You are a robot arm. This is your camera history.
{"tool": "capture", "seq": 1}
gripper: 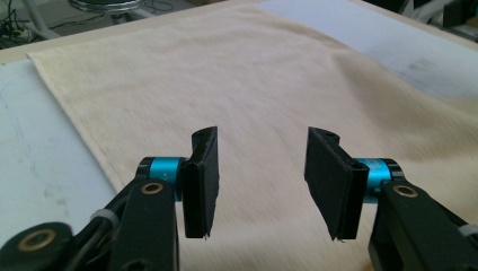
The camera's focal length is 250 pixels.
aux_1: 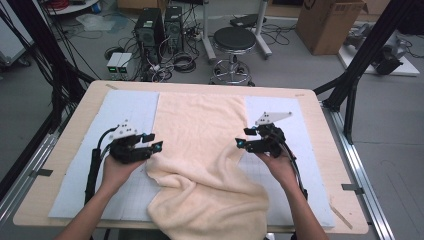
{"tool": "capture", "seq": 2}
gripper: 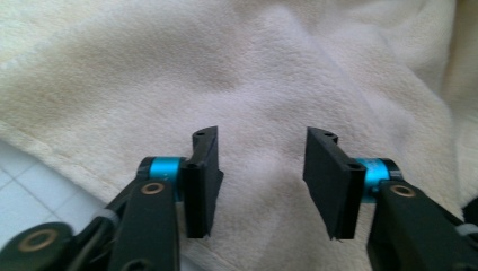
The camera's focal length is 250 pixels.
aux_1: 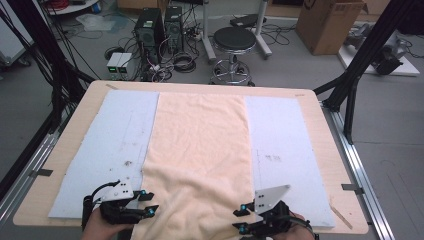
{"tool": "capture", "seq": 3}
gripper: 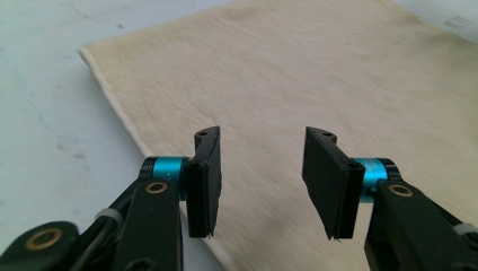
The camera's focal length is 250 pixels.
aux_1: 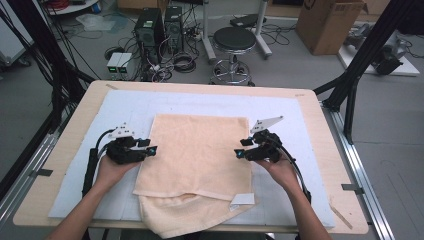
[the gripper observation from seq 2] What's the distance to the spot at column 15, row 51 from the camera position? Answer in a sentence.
The depth at the spot at column 15, row 51 is 13.3cm.

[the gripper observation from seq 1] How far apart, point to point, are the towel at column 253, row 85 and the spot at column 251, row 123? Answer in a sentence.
The estimated distance from the spot at column 251, row 123 to the towel at column 253, row 85 is 6.5cm.

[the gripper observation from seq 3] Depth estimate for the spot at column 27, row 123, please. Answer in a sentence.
The spot at column 27, row 123 lies at roughly 15.9cm from the camera.

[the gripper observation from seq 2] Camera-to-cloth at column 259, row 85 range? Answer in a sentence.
The depth at the cloth at column 259, row 85 is 14.4cm.

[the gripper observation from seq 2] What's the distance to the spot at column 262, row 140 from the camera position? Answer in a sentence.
The image puts the spot at column 262, row 140 at a depth of 11.8cm.

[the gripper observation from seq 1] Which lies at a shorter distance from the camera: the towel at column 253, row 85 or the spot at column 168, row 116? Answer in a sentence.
Between the towel at column 253, row 85 and the spot at column 168, row 116, the lens is nearest to the spot at column 168, row 116.

